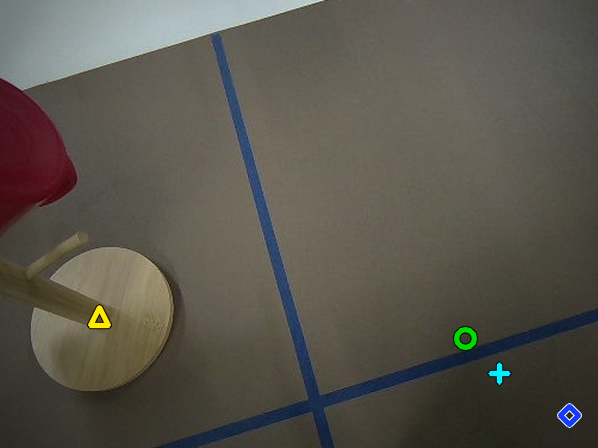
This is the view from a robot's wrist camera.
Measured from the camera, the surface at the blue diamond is 430 millimeters away.
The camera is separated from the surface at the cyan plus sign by 447 millimeters.
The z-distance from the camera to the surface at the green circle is 460 millimeters.
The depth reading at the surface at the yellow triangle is 473 millimeters.
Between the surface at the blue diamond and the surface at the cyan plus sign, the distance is 60 millimeters.
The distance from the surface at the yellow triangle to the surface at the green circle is 307 millimeters.
